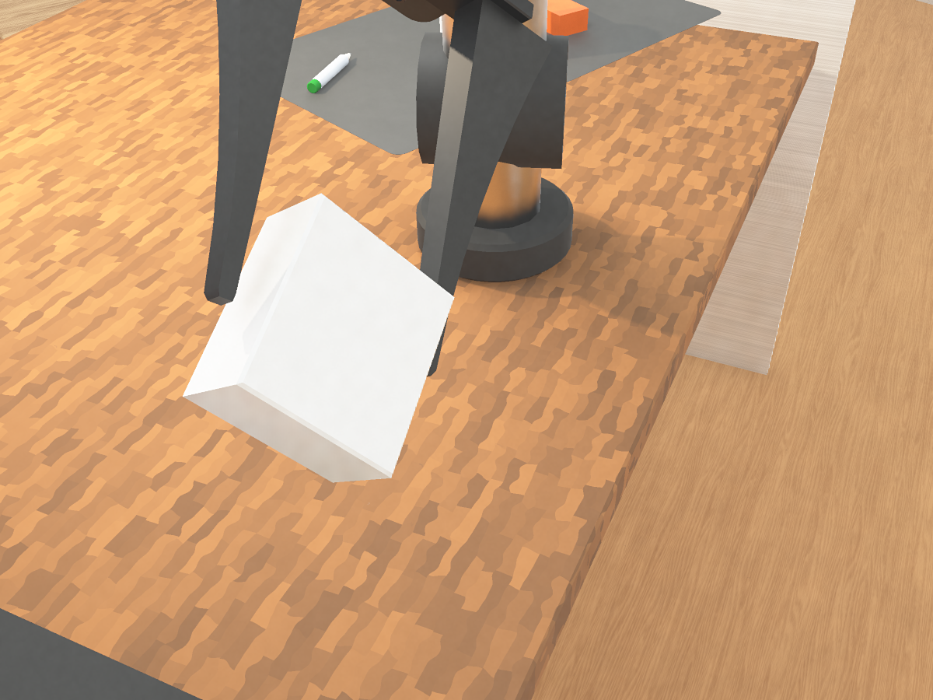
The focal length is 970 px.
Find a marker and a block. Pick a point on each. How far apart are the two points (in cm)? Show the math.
Marker: pixel (328, 73), depth ≈ 106.3 cm
Block: pixel (323, 344), depth ≈ 22.4 cm
Difference in the image plane ≈ 32.3 cm
Depth difference = 106.3 − 22.4 = 83.9 cm
Total distance = √(difference in the image plane² + depth difference²) = √(32.3² + 83.9²) = 89.9 cm
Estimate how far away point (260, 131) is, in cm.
23.0
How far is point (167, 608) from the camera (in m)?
0.532
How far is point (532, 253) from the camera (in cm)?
75.5
